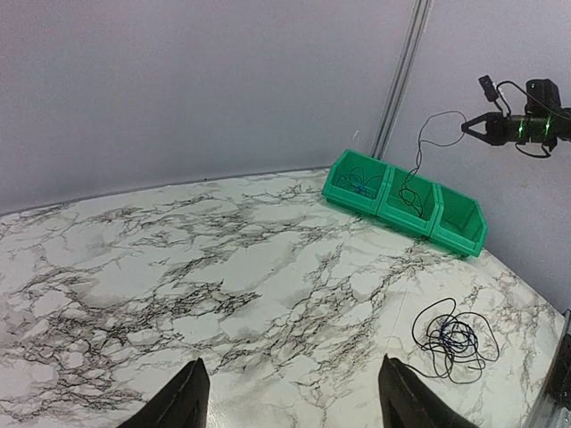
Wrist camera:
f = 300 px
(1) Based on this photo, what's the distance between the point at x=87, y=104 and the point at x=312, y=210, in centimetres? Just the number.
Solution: 48.0
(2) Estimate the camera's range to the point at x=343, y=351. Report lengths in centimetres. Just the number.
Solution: 34.8
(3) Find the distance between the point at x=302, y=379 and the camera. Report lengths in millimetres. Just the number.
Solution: 307
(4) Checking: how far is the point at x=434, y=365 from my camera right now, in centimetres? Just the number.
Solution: 33.8
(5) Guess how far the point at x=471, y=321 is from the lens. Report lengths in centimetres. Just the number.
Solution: 42.1
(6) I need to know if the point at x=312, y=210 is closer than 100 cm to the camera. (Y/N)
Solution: Y
